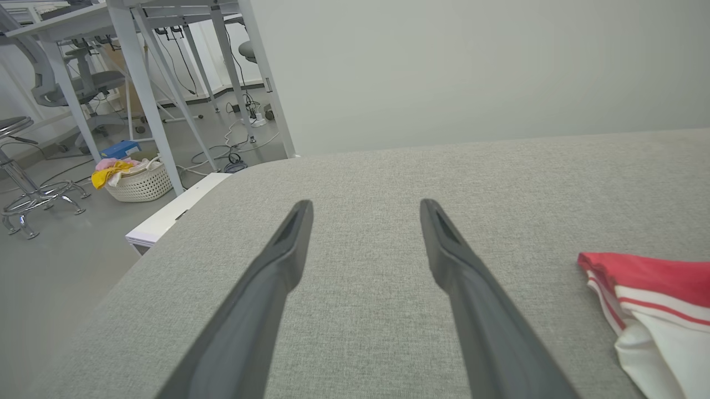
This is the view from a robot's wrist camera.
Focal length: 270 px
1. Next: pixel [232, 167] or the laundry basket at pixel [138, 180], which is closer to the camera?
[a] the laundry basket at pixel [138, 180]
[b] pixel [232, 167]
a
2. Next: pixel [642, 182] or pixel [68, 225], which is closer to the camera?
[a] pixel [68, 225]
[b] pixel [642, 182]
b
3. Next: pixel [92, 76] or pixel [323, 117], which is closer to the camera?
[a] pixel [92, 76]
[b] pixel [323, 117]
b
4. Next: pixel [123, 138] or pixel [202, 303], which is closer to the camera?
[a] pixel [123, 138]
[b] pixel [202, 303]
b
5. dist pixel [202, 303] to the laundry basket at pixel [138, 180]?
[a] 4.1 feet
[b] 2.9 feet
a
